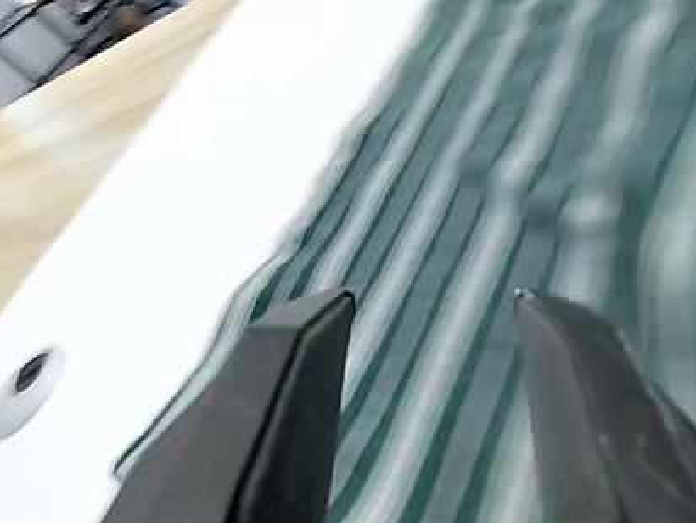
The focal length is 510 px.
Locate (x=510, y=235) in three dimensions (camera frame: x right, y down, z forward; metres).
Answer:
(0.058, -0.009, 0.177)

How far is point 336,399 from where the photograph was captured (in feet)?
0.281

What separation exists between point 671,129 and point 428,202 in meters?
0.094

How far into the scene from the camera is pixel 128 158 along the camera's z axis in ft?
1.486

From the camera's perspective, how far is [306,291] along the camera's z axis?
221 millimetres

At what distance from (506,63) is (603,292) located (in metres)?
0.144

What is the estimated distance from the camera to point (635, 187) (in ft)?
0.512

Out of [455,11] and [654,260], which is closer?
[654,260]

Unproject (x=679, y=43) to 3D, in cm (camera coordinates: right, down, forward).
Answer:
(12.8, -8.5, 18.3)

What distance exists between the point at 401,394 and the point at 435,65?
0.620 ft

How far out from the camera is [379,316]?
0.190 meters

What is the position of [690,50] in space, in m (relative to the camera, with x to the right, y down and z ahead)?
(0.129, -0.080, 0.178)

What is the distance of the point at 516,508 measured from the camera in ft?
0.416

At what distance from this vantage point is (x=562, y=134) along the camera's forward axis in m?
0.192

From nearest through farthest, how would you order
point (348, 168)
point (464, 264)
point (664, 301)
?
point (664, 301) → point (464, 264) → point (348, 168)

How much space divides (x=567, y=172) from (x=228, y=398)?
155 millimetres

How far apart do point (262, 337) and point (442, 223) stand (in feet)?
0.451

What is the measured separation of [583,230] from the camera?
16.0 centimetres

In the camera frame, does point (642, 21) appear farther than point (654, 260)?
Yes

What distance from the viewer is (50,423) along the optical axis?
0.887 ft

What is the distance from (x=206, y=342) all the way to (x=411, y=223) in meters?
0.107

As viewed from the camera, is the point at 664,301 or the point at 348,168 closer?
the point at 664,301

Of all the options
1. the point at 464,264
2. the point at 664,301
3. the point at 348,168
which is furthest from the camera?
the point at 348,168
